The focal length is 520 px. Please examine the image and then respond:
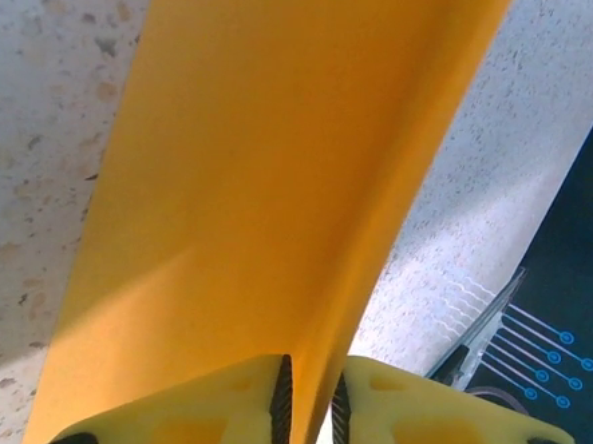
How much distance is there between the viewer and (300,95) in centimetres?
11.1

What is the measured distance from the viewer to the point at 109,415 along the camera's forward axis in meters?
0.068

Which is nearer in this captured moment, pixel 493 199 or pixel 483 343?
pixel 493 199

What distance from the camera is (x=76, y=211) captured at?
0.082 meters

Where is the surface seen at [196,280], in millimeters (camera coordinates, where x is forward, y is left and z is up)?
(116, 22, -13)

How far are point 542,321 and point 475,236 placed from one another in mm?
452

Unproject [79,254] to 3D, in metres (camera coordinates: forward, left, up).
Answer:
(0.087, 0.036, -0.005)

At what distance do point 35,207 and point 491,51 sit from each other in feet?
0.564

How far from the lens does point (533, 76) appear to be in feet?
0.840

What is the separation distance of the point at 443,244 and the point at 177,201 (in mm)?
210

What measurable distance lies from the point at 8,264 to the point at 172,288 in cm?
3.8

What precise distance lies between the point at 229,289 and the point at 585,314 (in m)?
0.683

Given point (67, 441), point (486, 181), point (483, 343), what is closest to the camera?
point (67, 441)

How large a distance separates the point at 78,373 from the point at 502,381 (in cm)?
77.2

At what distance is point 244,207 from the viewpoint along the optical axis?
0.382 ft

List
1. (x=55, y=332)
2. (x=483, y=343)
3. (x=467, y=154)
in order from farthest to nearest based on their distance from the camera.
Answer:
(x=483, y=343), (x=467, y=154), (x=55, y=332)

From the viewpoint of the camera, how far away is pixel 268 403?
72 mm

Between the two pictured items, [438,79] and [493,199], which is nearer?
[438,79]

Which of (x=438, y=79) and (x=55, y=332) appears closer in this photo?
(x=55, y=332)

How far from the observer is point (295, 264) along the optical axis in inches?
5.90

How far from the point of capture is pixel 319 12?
102 millimetres

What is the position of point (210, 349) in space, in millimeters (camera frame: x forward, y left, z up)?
(137, 22, -33)

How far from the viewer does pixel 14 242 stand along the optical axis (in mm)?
76
